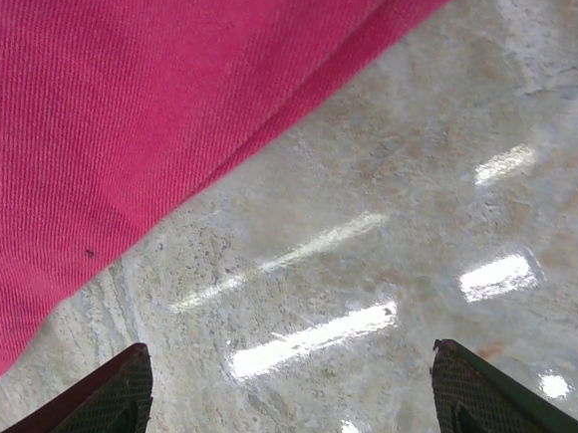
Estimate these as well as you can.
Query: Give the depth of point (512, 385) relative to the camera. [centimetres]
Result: Looks like 6.9 cm.
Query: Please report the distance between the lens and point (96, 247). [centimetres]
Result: Looks like 15.8 cm.
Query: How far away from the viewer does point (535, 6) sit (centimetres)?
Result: Somewhere near 10.4 cm.
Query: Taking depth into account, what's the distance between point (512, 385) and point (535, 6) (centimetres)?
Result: Estimated: 9.6 cm.
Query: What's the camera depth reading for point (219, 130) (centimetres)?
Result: Maybe 12.3 cm.
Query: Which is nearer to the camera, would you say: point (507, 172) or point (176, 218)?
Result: The nearer one is point (507, 172).
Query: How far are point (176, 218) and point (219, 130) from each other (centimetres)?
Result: Around 4.9 cm.
